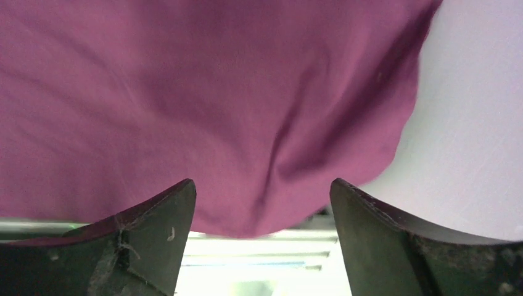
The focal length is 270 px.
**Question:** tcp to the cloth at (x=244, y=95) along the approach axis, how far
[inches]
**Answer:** 4.2 inches

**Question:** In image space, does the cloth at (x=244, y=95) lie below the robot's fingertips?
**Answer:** No

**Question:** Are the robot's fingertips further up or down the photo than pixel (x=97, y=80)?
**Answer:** Down

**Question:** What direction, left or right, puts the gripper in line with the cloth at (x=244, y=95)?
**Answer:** Left

